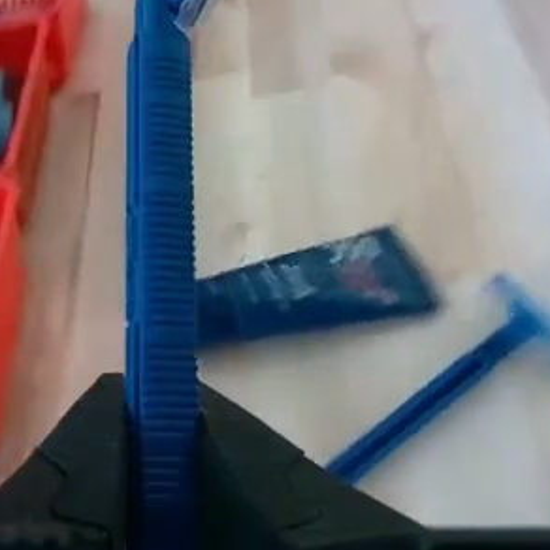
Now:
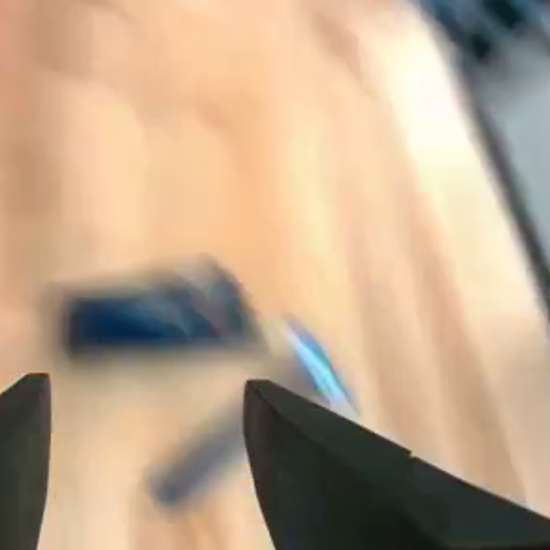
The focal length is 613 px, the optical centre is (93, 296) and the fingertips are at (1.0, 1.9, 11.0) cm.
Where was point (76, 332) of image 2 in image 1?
[209, 330]
